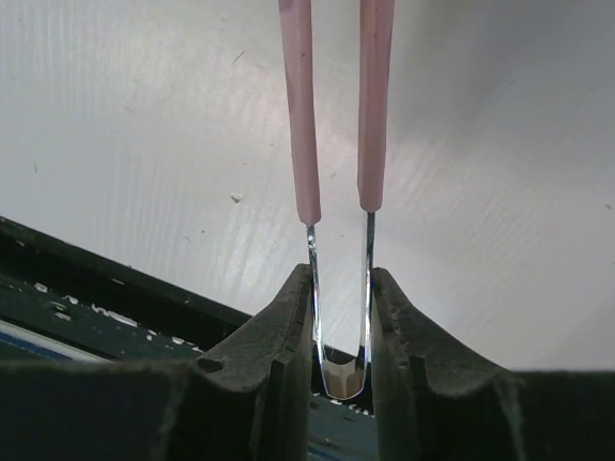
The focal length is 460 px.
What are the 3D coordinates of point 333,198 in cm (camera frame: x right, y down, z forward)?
(1.1, -1.4, 19.7)

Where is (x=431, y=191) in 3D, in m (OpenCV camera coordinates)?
(0.051, -0.016, 0.185)

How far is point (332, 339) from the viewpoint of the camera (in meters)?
0.251

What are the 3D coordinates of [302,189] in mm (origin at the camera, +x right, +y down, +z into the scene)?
(-2, -16, 182)

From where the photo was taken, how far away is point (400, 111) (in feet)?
0.549

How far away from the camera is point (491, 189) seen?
0.583 feet

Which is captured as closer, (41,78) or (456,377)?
(456,377)

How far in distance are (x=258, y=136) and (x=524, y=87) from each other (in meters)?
0.101

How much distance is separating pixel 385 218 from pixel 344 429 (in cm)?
16.5

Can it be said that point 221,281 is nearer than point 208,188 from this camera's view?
No

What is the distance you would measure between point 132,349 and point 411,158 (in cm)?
21.0

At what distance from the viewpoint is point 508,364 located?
0.235 metres

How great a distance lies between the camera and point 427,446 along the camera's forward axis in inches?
2.39

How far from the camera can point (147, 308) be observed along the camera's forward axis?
27.1 cm

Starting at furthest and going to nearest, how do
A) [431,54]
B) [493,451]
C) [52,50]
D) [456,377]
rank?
1. [52,50]
2. [431,54]
3. [456,377]
4. [493,451]

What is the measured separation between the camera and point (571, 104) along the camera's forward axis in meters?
0.151

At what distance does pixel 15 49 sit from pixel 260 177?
10.6 cm

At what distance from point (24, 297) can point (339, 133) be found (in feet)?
0.714

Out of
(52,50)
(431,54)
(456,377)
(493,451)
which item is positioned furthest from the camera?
(52,50)

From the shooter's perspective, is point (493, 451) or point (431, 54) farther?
point (431, 54)

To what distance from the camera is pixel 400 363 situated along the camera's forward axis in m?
0.080

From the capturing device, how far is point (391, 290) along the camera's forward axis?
0.119 m

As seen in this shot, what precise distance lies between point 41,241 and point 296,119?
16.8cm
